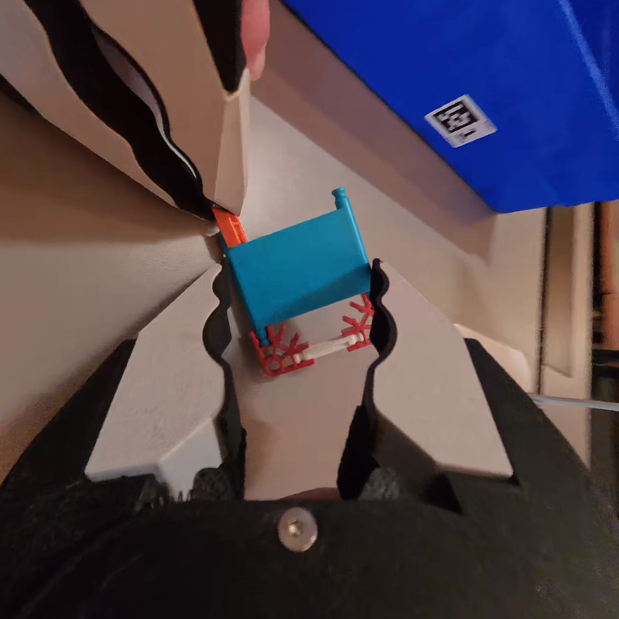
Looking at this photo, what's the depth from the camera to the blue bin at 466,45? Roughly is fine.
roughly 17 cm

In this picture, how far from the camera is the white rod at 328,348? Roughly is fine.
roughly 15 cm

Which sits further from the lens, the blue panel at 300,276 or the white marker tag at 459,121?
the white marker tag

